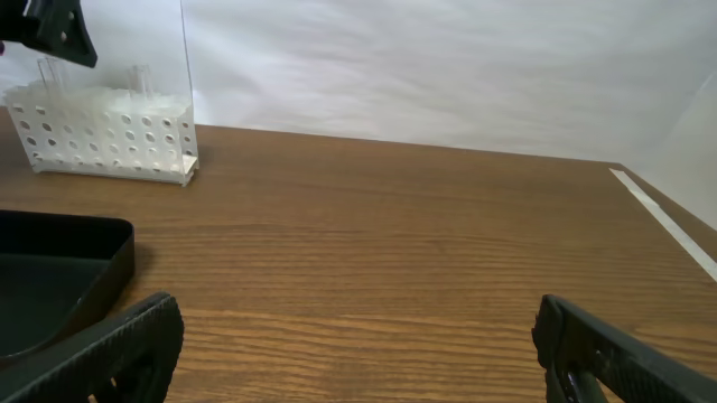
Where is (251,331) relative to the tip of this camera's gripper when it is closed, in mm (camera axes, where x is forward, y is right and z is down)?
(184, -83, 69)

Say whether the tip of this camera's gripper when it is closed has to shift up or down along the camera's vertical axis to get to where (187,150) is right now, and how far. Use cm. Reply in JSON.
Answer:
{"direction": "up", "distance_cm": 9.6}

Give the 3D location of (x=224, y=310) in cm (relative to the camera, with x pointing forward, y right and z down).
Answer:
(29.5, -10.9, 8.5)

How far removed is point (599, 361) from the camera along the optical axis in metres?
0.069

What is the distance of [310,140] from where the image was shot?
0.598 m

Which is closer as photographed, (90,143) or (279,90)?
(90,143)

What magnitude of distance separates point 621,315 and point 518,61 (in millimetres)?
401

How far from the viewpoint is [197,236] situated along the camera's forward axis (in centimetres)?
36.7

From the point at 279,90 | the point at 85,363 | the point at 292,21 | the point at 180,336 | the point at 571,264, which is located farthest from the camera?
the point at 279,90

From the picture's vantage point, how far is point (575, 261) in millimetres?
410

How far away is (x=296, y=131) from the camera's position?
2.027 feet

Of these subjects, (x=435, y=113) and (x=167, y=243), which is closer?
(x=167, y=243)

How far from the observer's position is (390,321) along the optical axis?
1.007ft

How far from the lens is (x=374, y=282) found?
344mm

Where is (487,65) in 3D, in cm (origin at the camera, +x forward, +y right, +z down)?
(57.2, 20.3, -22.0)

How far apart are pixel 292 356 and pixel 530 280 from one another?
0.820 feet

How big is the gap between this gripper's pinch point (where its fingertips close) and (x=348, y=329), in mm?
210

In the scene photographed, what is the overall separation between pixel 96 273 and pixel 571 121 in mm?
704

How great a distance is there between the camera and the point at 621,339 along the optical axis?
7.0 centimetres

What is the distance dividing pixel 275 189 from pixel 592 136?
0.562 metres

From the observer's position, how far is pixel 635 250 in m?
0.443

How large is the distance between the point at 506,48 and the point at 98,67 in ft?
2.039

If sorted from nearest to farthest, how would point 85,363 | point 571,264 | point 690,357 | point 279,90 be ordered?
1. point 85,363
2. point 690,357
3. point 571,264
4. point 279,90

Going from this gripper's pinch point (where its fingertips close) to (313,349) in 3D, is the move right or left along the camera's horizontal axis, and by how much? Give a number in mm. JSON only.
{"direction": "left", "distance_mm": 35}

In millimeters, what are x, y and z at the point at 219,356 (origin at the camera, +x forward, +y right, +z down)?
(261, -100, 108)

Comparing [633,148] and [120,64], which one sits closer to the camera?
[120,64]

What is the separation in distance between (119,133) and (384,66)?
375 mm
